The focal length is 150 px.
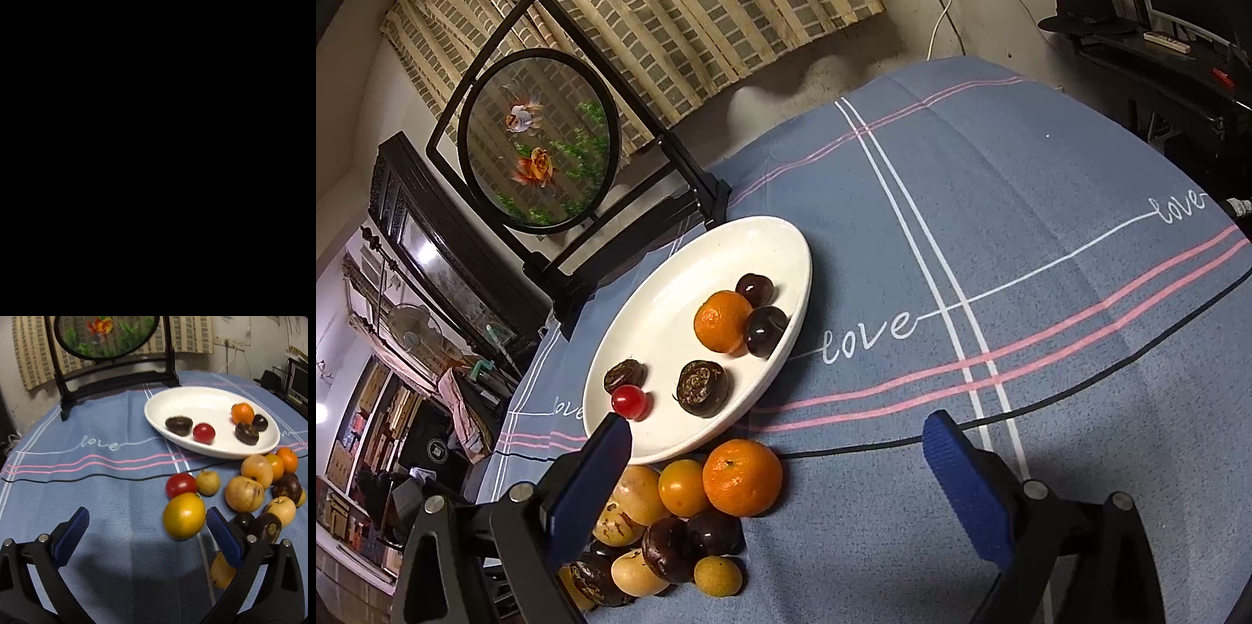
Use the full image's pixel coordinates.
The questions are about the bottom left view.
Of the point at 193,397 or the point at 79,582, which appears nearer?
the point at 79,582

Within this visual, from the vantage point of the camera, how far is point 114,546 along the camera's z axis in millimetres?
120

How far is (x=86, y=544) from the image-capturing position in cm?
12.0

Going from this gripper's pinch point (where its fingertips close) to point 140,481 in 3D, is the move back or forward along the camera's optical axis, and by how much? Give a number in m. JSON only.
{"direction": "forward", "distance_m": 0.043}

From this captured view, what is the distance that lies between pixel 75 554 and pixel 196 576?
11.6 cm

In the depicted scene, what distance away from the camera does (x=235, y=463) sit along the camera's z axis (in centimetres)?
18.0

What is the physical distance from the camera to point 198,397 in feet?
1.006

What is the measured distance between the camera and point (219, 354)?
79.8cm

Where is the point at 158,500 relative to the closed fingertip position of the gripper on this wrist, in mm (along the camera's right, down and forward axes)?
(12, 2, 25)

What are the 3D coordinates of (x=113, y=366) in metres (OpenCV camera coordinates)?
(-0.111, -0.295, 0.329)

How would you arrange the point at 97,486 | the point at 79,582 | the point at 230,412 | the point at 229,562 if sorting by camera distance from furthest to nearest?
the point at 230,412 → the point at 97,486 → the point at 79,582 → the point at 229,562

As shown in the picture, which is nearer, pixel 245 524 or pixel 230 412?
pixel 245 524

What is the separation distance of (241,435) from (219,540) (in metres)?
0.178

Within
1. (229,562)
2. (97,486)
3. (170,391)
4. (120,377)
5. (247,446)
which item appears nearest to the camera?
(229,562)

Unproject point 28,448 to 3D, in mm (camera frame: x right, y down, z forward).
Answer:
(-270, -44, 224)

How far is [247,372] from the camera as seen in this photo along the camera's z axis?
35.18 inches

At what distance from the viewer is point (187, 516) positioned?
10.6 cm

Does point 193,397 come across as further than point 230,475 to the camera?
Yes

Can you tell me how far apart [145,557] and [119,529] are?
0.125 ft

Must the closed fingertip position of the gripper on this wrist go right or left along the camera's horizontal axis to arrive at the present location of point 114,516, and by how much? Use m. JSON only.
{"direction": "left", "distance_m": 0.033}

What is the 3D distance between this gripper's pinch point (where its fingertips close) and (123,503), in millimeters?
32

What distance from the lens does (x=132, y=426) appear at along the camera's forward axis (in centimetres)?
25.5

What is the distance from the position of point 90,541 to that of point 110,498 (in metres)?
0.052

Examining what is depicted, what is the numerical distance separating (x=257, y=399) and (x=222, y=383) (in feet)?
0.470

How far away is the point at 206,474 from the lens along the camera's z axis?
0.148 m

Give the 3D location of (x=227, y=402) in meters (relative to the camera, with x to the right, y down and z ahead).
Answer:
(0.178, -0.158, 0.289)

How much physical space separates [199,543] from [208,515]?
36 millimetres
